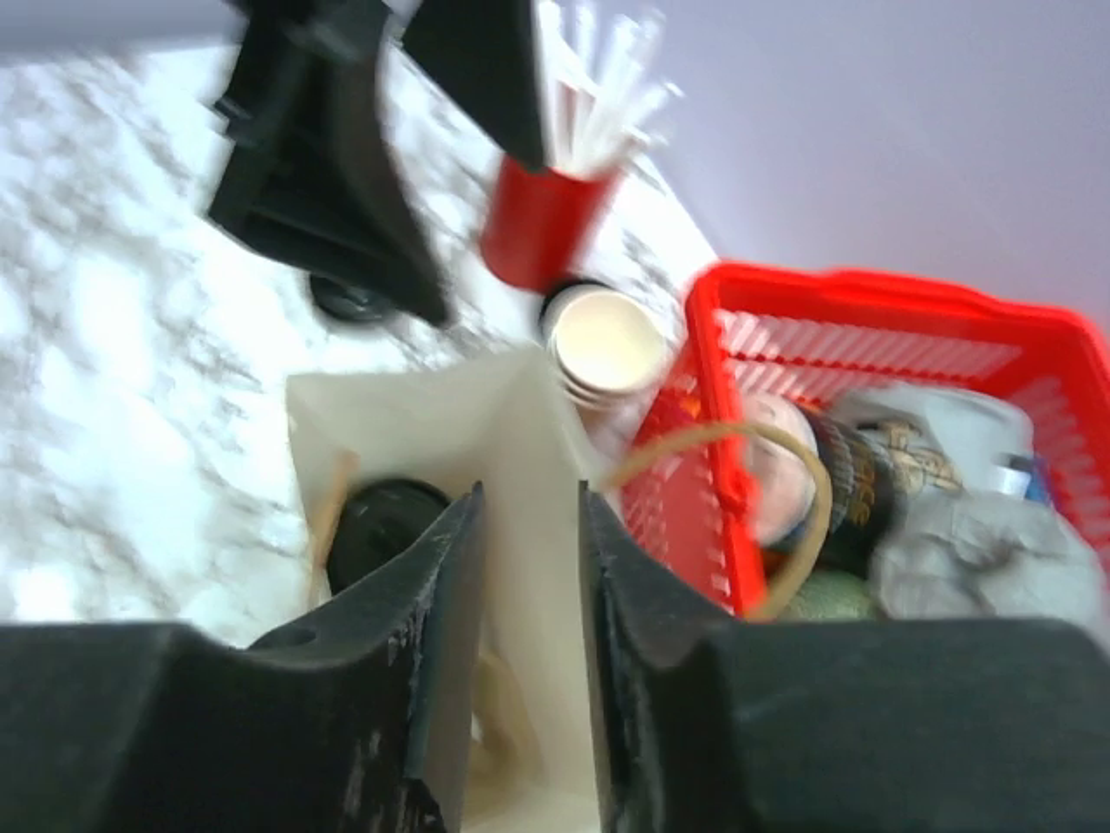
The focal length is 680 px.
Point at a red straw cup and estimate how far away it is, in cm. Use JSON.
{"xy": [545, 212], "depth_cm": 57.0}
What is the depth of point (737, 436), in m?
0.357
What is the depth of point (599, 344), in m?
0.514
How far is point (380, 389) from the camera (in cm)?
29.7
